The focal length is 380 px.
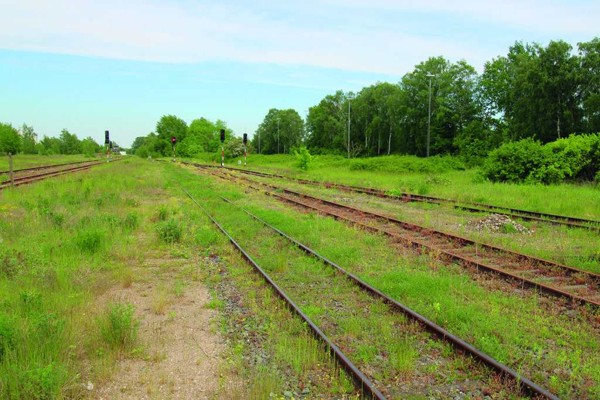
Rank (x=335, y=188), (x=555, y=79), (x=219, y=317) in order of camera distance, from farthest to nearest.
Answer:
(x=555, y=79) > (x=335, y=188) > (x=219, y=317)

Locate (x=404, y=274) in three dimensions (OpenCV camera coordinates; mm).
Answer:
(1797, 1286, 6590)

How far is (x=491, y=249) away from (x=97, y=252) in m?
8.49

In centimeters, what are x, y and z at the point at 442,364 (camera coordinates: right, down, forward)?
(152, 176, 407)

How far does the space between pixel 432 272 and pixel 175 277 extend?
4.73 m

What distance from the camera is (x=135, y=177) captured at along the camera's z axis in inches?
1145

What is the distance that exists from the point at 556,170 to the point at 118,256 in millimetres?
20179

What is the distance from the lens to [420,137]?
5588 centimetres

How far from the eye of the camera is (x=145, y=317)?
5.37 m

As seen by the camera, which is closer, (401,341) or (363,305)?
(401,341)

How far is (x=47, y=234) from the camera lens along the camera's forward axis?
922 cm

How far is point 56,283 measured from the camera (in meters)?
6.16

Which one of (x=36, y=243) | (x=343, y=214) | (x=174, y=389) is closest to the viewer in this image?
(x=174, y=389)

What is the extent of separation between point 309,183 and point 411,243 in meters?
16.4

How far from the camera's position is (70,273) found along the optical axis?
6473 millimetres

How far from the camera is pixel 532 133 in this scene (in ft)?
117

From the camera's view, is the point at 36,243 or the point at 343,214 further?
the point at 343,214

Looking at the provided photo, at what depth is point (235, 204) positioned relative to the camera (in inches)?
616

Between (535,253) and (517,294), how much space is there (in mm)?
2674

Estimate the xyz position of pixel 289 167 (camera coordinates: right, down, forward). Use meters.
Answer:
(-1.28, -4.08, 47.47)

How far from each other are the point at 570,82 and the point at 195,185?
3172 cm

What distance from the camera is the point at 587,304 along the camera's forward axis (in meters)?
5.27

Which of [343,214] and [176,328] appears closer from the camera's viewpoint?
[176,328]
